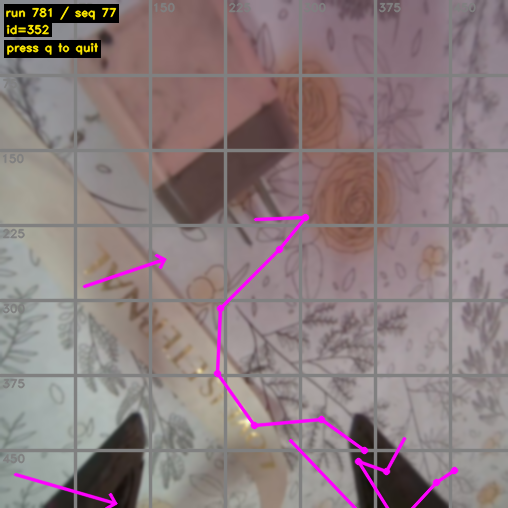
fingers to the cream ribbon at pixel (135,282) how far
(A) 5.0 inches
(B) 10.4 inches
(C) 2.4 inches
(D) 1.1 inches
C
